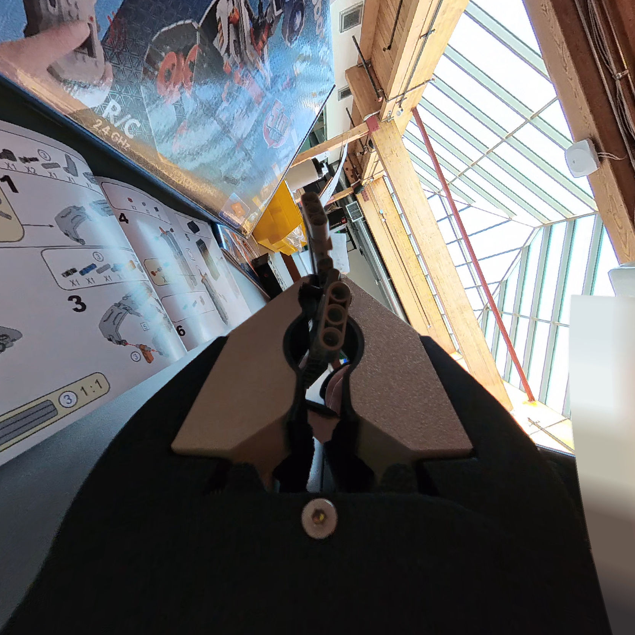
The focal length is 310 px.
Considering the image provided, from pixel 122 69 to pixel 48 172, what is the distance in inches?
2.43

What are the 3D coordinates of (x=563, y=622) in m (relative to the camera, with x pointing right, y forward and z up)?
(0.032, 0.040, -0.040)

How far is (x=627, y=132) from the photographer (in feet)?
6.461

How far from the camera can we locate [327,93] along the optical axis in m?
0.362

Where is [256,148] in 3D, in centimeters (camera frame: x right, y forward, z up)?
(-5.7, 28.4, 16.1)

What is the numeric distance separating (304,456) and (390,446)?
0.178 meters

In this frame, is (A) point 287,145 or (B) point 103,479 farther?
(A) point 287,145

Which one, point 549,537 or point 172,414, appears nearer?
point 549,537

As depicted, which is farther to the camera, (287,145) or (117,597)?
(287,145)

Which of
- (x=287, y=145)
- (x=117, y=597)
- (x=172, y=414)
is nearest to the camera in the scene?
(x=117, y=597)

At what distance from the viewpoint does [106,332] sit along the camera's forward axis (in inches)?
5.42

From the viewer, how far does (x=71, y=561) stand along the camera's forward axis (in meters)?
0.052

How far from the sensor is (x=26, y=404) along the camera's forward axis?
10.5cm

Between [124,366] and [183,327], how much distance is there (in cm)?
7.4

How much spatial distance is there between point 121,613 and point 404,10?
6493 millimetres

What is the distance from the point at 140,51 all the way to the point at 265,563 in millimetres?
213

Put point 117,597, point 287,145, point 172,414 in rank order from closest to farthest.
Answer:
point 117,597
point 172,414
point 287,145

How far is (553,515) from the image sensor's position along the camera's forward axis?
54 millimetres

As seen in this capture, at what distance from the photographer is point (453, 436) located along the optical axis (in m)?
0.067

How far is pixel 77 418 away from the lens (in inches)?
4.58

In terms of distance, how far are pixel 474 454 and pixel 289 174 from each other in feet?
3.593

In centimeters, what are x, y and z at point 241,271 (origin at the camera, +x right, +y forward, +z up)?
(-10.4, 42.5, 6.6)

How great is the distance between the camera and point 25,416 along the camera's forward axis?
10.3cm
